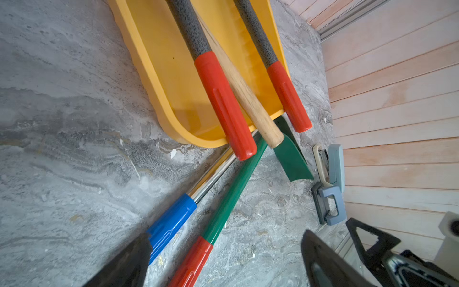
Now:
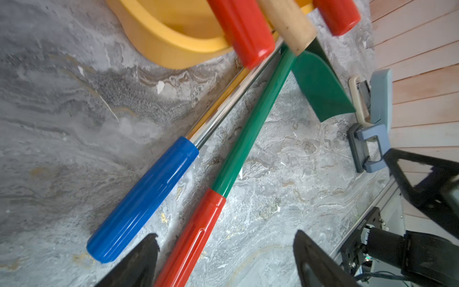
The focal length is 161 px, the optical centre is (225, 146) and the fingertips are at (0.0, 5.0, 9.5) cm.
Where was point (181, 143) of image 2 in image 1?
[184, 199]
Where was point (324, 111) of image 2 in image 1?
[293, 175]
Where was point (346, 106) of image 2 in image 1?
[308, 174]
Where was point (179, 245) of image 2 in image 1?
[172, 285]
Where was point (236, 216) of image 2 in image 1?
[218, 261]
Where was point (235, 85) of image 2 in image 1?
[227, 154]
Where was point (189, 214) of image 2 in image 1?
[181, 258]
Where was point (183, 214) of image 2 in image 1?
[176, 257]
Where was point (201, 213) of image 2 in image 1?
[192, 257]
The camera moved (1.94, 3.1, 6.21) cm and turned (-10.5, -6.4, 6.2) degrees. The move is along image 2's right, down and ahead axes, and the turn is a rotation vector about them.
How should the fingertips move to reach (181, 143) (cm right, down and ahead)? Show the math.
Match in image 1: (184, 199)
Lens distortion: small, but non-square pixels can throw off triangulation
Depth ≈ 15.3 cm
Right of the camera = (x - centre x) × depth / focal length = (181 - 225) × 15.3 / 161 = -4.2 cm
Down from the camera = (y - centre y) × depth / focal length = (143 - 146) × 15.3 / 161 = -0.3 cm
From the fingertips = (right, down, depth) - fingertips = (-4.2, -0.3, 15.3) - (0.0, 5.0, 9.5) = (-4.2, -5.3, 5.8) cm
Would the fingertips close on that exact spot? no
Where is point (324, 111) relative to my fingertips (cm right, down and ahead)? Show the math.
Match in image 1: (293, 175)
Lens distortion: small, but non-square pixels can throw off triangulation
Depth ≈ 27.1 cm
Right of the camera ≈ 16.8 cm
Down from the camera ≈ -5.6 cm
From the fingertips = (right, down, depth) - fingertips = (16.8, -5.6, 27.1) - (0.0, 5.0, 9.5) = (16.8, -10.6, 17.6) cm
Would the fingertips close on that exact spot? no
